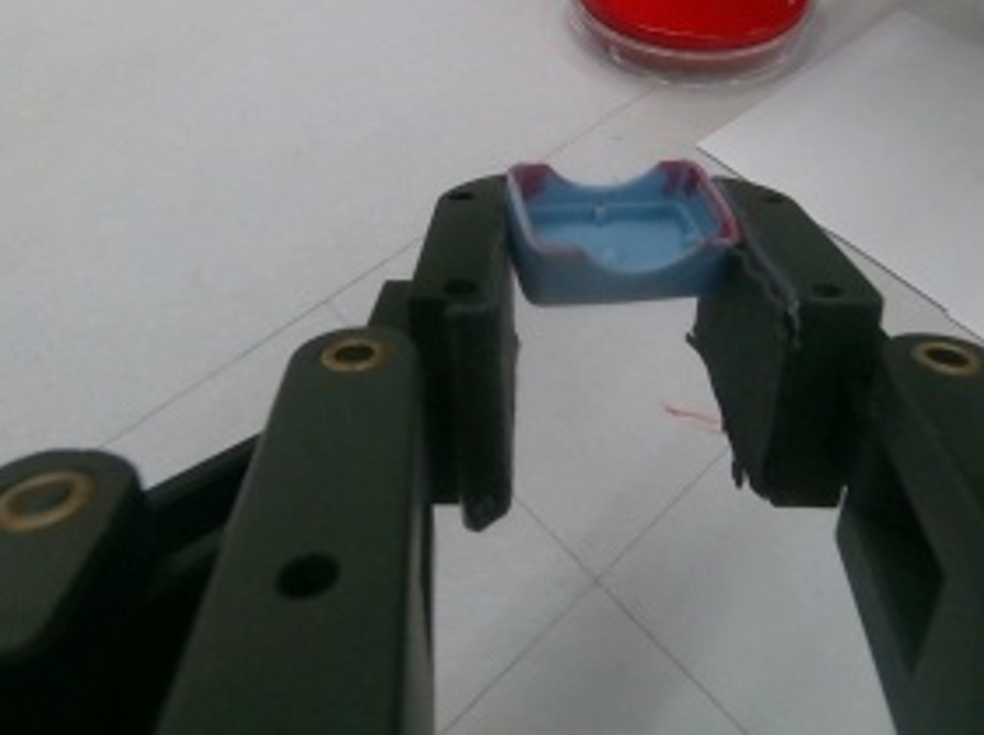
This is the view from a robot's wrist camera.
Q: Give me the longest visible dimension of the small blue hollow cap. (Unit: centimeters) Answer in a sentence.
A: From one end to the other, the small blue hollow cap is roughly 3.1 centimeters.
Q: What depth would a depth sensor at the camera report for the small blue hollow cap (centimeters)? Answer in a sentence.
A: The small blue hollow cap is at a depth of 11.1 centimeters.
